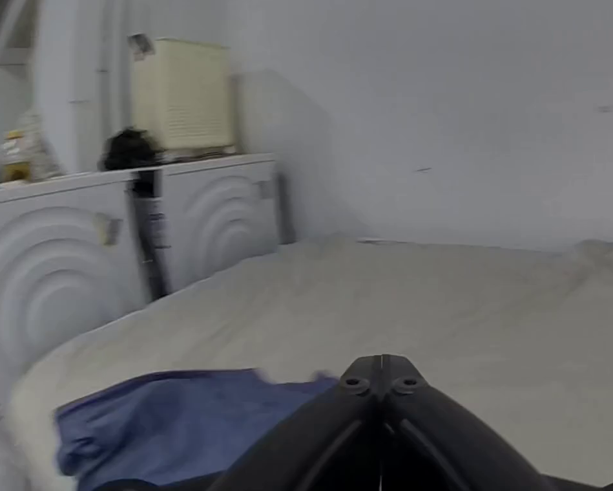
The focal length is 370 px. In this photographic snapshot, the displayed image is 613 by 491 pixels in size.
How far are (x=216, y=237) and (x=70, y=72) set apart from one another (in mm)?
1213

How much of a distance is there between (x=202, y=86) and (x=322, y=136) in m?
0.549

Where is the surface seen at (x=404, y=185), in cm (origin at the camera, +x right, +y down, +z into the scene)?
(35.7, -21.7, 130.6)

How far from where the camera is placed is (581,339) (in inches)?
19.80

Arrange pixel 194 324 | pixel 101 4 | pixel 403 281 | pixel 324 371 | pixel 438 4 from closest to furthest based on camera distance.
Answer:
pixel 324 371 < pixel 194 324 < pixel 403 281 < pixel 438 4 < pixel 101 4

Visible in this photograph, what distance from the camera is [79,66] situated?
151.6cm

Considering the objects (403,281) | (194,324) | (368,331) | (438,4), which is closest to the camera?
(368,331)

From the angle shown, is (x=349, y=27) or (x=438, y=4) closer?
(x=438, y=4)

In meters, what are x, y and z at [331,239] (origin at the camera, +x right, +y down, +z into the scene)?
(0.089, -0.023, 1.346)

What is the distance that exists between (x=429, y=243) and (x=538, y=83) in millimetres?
647

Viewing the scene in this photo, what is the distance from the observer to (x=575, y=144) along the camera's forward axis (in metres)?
0.904

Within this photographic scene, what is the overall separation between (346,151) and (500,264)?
2.518 feet

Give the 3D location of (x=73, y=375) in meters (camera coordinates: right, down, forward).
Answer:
(-0.438, 0.248, 0.587)

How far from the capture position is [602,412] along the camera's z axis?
1.130ft

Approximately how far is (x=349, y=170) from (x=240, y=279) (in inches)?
26.44

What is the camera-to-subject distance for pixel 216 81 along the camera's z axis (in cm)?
146.2

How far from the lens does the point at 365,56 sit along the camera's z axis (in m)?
1.255

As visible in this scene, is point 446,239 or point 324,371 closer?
point 324,371

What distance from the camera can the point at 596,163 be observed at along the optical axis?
34.53 inches

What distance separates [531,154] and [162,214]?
3.852ft

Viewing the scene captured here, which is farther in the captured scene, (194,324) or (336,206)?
(336,206)

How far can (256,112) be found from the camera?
164.8 centimetres

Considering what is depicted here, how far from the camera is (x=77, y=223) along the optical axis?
2.807 feet
